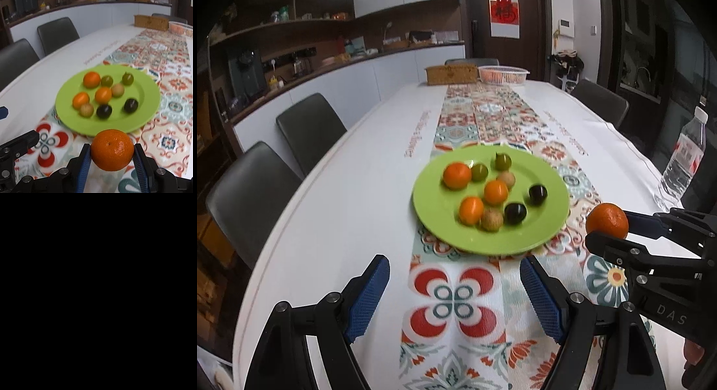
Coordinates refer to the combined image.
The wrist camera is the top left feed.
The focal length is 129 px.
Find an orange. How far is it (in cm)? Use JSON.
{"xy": [112, 149], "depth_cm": 10.2}
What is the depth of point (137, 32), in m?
0.68
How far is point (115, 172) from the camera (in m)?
0.17
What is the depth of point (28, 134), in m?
0.11
